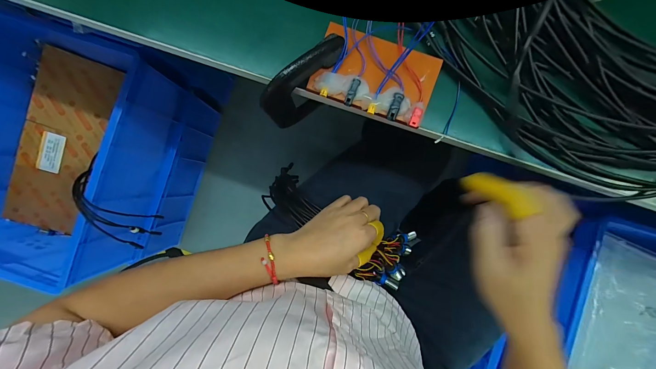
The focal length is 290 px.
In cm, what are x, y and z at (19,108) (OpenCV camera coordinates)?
(-84.4, -20.8, 78.3)

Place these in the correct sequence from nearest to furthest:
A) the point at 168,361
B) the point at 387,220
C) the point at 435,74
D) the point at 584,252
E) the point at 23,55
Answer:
the point at 168,361, the point at 435,74, the point at 387,220, the point at 584,252, the point at 23,55

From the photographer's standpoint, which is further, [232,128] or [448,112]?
[232,128]

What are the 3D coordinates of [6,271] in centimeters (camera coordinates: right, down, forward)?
(-67.6, 18.2, 60.1)

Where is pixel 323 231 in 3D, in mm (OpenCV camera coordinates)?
(-5, 58, 352)

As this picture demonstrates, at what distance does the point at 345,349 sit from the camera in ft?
0.696

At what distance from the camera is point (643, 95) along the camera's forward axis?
26.6 centimetres

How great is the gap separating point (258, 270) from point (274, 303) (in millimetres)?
96

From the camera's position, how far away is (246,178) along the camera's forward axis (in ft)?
3.584

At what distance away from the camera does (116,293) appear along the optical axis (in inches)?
11.01

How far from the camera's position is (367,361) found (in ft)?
0.708

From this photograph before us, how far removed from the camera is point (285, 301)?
0.816ft

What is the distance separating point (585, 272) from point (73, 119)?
119.4cm

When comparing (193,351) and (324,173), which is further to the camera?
(324,173)

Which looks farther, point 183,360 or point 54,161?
point 54,161

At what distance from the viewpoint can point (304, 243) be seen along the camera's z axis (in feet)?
1.127

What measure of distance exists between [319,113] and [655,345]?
98.9 centimetres

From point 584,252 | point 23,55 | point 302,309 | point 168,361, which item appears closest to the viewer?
point 168,361

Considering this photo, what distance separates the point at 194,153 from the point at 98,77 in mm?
316

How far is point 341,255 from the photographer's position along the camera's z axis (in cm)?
33.8

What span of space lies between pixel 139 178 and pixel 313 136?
575 mm

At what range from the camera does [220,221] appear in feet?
3.521

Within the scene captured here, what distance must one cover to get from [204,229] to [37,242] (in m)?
0.433
